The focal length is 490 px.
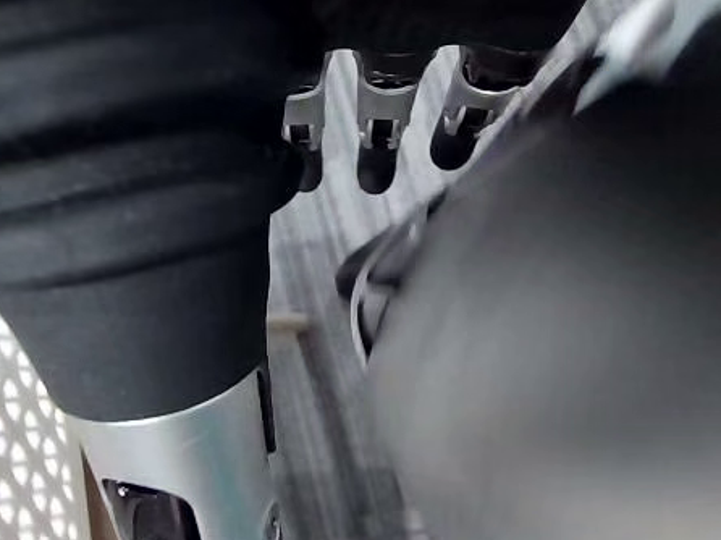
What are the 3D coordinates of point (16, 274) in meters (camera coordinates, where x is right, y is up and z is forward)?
(-0.038, 0.000, 0.050)

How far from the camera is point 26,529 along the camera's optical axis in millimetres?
174

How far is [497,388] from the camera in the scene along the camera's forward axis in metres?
0.125

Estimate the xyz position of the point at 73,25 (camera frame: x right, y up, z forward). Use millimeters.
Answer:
(-26, 22, 42)

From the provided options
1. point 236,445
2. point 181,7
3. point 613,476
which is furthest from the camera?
point 613,476

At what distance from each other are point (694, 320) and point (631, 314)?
1.0 centimetres

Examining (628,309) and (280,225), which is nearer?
(628,309)

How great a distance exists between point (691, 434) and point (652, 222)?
0.136 ft

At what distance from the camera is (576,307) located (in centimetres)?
11.4

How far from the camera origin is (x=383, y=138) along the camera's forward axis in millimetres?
178

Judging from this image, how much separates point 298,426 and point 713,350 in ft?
1.877

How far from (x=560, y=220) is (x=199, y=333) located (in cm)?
9.7

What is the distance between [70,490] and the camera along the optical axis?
197mm

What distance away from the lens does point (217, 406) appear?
0.063 meters

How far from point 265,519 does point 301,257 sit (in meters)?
0.559

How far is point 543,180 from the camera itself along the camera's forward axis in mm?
135

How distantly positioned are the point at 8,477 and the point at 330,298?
0.456 meters

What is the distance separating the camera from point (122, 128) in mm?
47

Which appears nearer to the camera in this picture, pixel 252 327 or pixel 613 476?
pixel 252 327

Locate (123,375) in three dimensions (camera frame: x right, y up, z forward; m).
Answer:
(-0.029, -0.013, 0.057)

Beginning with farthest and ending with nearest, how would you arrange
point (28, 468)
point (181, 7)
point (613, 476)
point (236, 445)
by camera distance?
point (28, 468)
point (613, 476)
point (236, 445)
point (181, 7)

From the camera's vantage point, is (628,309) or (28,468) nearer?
(628,309)

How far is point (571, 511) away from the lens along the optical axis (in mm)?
105
